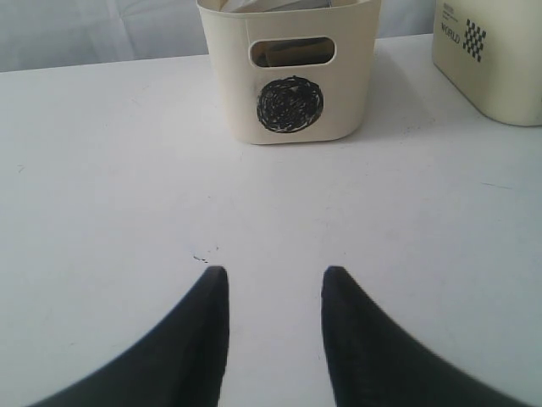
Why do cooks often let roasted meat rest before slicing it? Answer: Resting helps the meat hold on to more of its juices when it's cut.
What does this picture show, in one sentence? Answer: It shows a gripper's two dark fingers over a bare, pale surface with two cream bins at the far side.
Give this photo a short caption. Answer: Gripper facing two cream bins
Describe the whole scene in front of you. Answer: Two cream bins stand at the far side of a pale, scuffed surface, and the nearer part of the surface is empty. The bin near the middle has a handle opening and a scribbled black circle on its front, while the one at the right is partly cut off and has dark printing on it. My two dark gripper fingers reach in from the bottom of the view.
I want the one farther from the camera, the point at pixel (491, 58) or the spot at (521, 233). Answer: point at pixel (491, 58)
